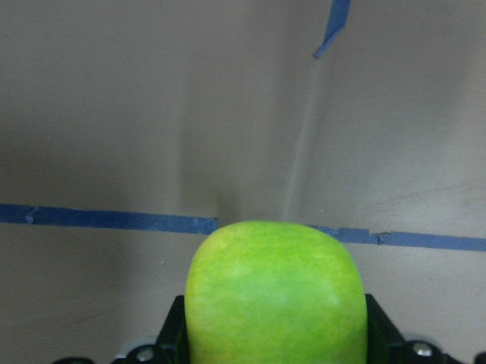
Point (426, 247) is zero centimetres above the work surface.
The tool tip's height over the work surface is five centimetres.
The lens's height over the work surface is eighteen centimetres.
